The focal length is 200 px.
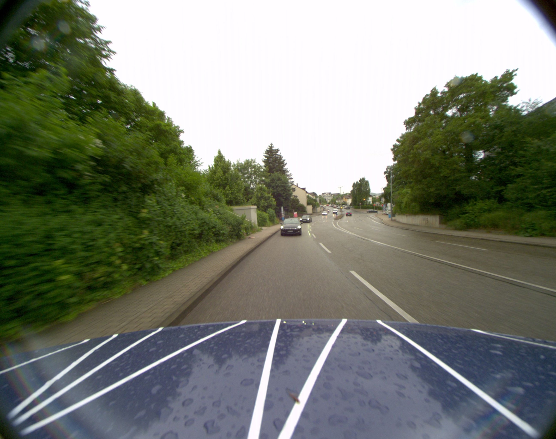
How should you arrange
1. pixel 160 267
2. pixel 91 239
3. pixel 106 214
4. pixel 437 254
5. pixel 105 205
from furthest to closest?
pixel 437 254 → pixel 160 267 → pixel 106 214 → pixel 105 205 → pixel 91 239

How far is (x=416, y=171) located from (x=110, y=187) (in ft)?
70.9

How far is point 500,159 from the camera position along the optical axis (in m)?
13.8

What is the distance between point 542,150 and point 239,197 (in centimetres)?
2527

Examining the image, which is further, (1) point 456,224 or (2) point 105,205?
(1) point 456,224

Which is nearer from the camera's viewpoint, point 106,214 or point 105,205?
point 105,205

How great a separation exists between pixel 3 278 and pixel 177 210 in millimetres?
4428

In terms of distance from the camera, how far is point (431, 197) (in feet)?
58.7

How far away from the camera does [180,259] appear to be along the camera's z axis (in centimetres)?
665

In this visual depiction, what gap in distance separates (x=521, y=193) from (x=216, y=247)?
60.7 feet

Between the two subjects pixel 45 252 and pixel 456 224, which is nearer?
pixel 45 252

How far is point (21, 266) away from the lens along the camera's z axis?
2.50 meters

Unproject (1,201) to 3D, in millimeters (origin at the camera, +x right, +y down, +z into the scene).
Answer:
(-3991, -287, 2803)

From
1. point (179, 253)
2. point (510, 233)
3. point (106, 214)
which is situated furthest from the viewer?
point (510, 233)

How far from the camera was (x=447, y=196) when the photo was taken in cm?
1843

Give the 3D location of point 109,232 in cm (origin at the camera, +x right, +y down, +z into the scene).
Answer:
(-352, 22, 405)

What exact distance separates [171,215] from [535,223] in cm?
1784

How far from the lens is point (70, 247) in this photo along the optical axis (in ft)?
10.00

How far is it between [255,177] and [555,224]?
39.8m

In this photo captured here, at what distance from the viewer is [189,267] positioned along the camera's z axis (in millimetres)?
6496

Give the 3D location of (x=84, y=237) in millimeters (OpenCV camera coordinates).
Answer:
(-3441, 284, 3459)

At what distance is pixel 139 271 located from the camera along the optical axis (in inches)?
185

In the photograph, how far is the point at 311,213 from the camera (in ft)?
260
